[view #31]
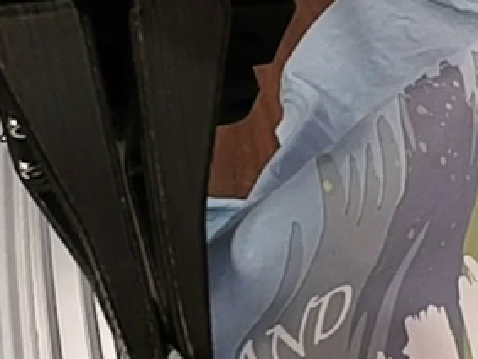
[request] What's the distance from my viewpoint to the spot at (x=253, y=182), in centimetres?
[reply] 32.2
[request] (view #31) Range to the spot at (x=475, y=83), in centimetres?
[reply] 27.8
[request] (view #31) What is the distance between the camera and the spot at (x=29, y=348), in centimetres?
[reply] 33.1
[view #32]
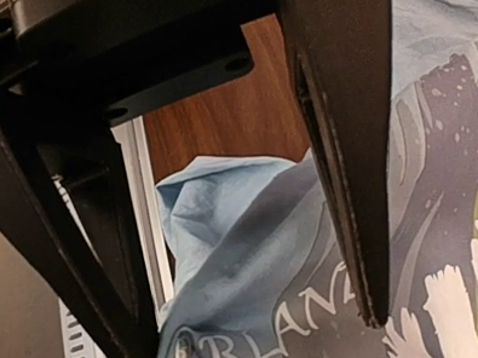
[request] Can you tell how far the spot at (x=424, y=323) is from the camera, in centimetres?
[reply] 16.6
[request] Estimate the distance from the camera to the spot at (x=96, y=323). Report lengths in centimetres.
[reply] 8.2
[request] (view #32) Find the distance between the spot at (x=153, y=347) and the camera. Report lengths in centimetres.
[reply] 9.7
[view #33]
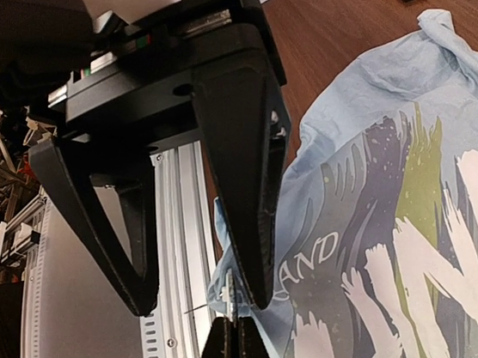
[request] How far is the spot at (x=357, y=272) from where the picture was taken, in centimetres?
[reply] 22.5
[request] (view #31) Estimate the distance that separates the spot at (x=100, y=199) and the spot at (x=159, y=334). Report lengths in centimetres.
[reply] 2.8
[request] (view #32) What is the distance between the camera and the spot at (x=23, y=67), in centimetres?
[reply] 8.0
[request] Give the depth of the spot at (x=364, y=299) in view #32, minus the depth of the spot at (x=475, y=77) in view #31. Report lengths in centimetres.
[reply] -20.0
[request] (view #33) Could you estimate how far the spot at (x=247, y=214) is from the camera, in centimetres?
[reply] 8.4
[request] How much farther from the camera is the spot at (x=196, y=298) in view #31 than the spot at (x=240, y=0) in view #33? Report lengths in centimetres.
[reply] 3.0
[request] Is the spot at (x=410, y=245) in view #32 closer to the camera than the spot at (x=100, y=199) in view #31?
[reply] No.
